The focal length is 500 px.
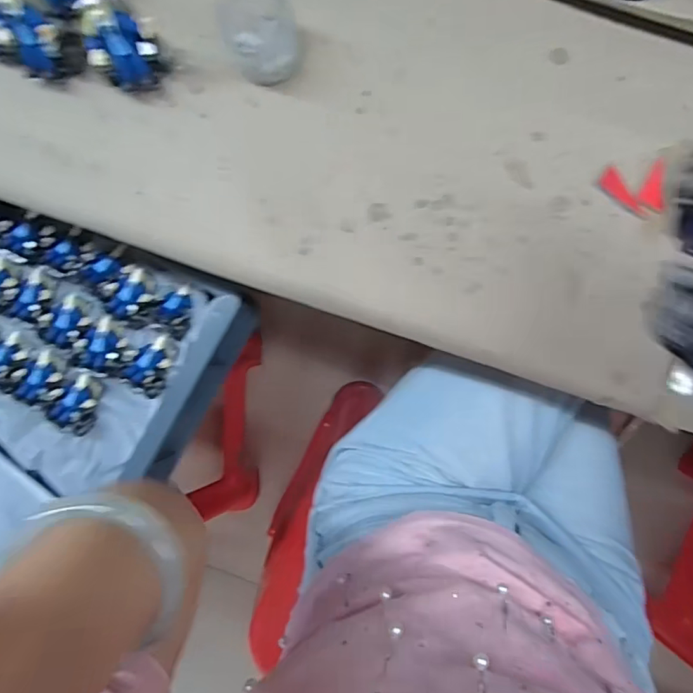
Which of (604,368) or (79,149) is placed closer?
(604,368)

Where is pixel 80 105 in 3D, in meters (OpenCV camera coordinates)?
(-0.212, -0.193, 0.399)

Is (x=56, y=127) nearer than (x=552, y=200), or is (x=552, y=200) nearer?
(x=552, y=200)

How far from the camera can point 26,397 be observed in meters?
0.559

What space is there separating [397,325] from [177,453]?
0.357 metres

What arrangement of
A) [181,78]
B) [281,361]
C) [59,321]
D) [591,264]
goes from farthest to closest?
1. [281,361]
2. [59,321]
3. [181,78]
4. [591,264]

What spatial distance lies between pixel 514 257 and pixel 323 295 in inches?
5.66

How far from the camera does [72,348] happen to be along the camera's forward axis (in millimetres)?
553

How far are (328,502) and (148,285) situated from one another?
1.002 ft

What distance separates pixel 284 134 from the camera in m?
0.384

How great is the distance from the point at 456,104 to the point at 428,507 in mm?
336

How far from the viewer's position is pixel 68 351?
1.866 feet

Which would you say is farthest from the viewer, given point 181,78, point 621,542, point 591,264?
point 621,542

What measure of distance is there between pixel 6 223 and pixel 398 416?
0.487 m

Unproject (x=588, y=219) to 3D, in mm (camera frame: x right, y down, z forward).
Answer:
(174, -91, 355)

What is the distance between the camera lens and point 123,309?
55.5 cm

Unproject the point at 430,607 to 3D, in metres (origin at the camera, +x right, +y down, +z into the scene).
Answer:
(0.050, 0.154, 0.301)

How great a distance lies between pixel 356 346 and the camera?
1.172m

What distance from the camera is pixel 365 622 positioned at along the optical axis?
0.930ft

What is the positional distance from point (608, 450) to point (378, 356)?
0.696m

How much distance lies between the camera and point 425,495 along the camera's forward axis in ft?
1.551

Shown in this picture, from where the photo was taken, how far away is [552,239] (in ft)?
1.180

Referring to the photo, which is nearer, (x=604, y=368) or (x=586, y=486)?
(x=604, y=368)
